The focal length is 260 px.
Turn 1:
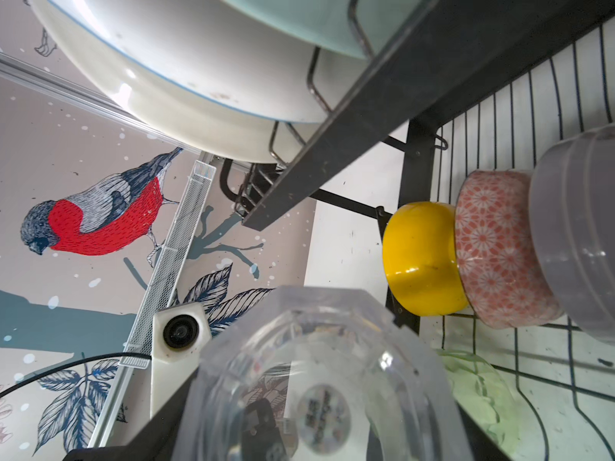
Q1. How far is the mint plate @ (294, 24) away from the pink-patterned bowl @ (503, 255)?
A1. Approx. 16.5 cm.

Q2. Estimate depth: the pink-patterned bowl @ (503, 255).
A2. Approx. 15.5 cm.

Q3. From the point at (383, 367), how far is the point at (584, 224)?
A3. Approx. 11.5 cm.

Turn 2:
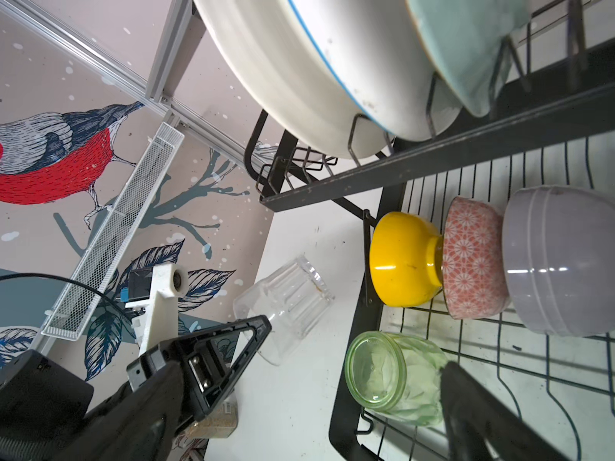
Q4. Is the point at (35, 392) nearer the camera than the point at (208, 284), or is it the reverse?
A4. The point at (35, 392).

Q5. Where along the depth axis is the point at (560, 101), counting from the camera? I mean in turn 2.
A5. Approx. 8.2 cm.

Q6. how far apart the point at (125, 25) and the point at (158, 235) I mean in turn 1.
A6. Approx. 70.5 cm.

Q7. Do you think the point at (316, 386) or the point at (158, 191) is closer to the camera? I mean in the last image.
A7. The point at (316, 386).

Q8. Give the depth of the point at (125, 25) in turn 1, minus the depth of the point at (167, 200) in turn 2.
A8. -61.7 cm.

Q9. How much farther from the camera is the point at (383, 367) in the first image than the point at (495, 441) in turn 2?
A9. 2.1 cm.

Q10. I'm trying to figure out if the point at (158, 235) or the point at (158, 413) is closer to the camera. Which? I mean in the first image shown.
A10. The point at (158, 413).

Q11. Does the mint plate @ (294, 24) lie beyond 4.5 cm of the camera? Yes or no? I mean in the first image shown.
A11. Yes.

